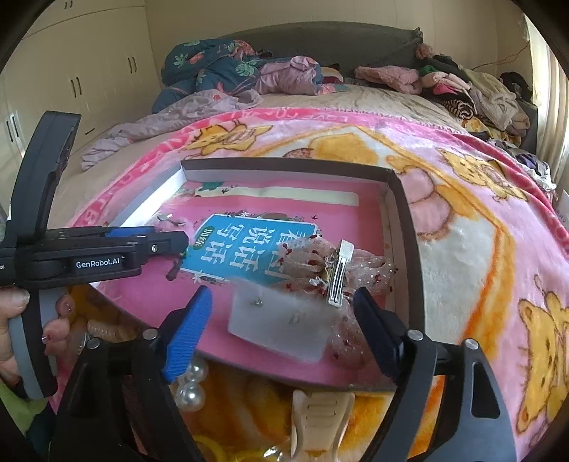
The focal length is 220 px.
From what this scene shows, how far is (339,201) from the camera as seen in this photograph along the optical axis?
0.798 feet

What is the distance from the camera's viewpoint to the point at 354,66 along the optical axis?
1.33 metres

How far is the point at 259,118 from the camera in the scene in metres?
0.53

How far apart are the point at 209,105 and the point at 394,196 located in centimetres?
83.6

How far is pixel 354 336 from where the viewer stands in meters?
0.12

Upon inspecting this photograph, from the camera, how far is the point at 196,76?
37.65 inches

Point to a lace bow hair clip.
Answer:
(341, 273)

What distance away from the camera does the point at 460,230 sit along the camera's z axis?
19.0 cm

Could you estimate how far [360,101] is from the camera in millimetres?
778

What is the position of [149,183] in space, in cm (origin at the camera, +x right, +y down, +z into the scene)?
(-24.5, -9.2, 33.9)

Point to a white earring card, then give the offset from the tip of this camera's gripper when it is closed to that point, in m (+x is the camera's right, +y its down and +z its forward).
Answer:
[284,320], offset (0.000, 0.016, -0.004)

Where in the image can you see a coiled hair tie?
(103,330)

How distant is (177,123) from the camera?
0.72 m

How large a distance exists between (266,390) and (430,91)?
173.8 centimetres

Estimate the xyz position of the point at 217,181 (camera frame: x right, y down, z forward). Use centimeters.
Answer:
(-9.6, -7.6, 30.3)

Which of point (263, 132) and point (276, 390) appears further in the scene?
point (263, 132)

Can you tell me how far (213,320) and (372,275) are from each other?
120 millimetres

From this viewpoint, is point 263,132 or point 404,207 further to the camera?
point 263,132

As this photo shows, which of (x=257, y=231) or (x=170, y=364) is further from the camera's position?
(x=257, y=231)

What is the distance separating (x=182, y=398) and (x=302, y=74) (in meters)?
1.24
